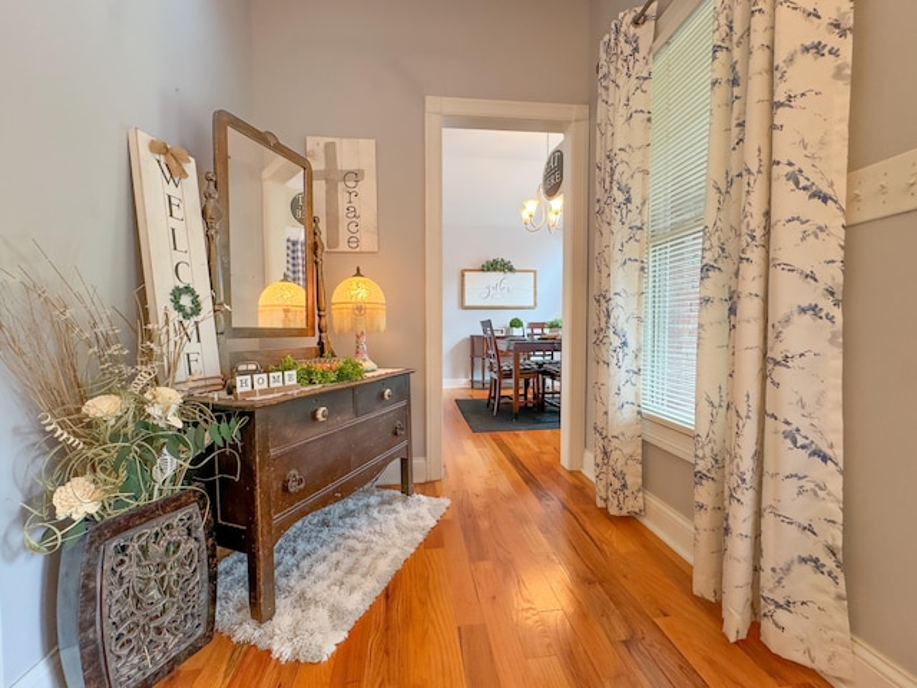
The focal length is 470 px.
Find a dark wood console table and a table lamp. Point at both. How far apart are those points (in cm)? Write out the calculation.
Dark wood console table: pixel (307, 462), depth ~ 154.6 cm
Table lamp: pixel (358, 313), depth ~ 206.8 cm
Offset across the image ~ 52.8 cm
Depth offset = 206.8 - 154.6 = 52.2 cm
Straight-line distance = sqrt(offset across the image**2 + depth offset**2) = sqrt(52.8**2 + 52.2**2) = 74.2 cm
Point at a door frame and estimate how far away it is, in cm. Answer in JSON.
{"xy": [570, 257], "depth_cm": 249.4}
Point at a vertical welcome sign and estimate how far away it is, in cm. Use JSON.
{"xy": [175, 255], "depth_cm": 155.3}
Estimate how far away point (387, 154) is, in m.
2.31
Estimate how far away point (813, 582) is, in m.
1.24
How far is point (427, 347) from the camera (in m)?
2.39
